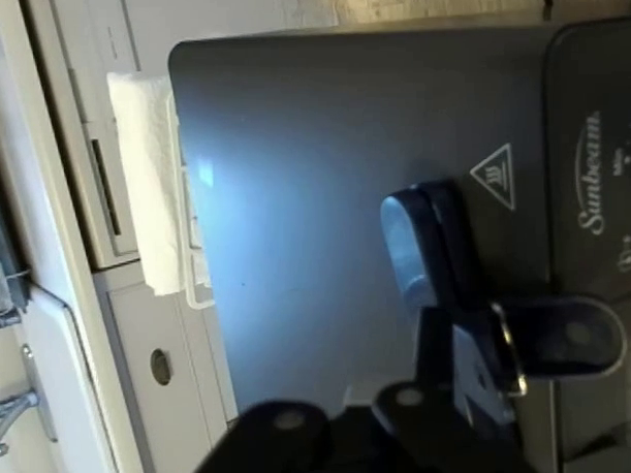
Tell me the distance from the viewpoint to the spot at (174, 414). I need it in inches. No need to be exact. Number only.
58
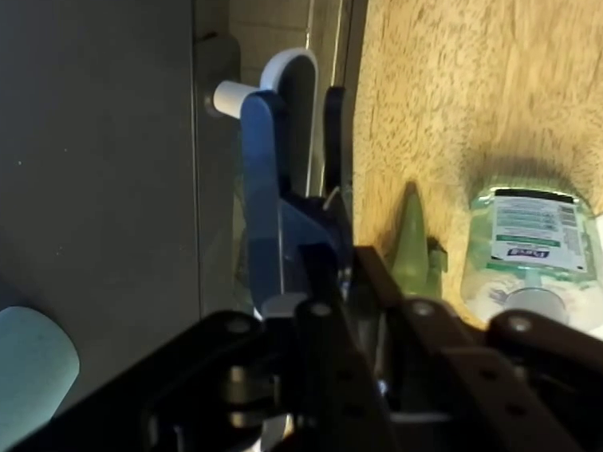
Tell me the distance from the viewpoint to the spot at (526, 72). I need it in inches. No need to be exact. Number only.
14
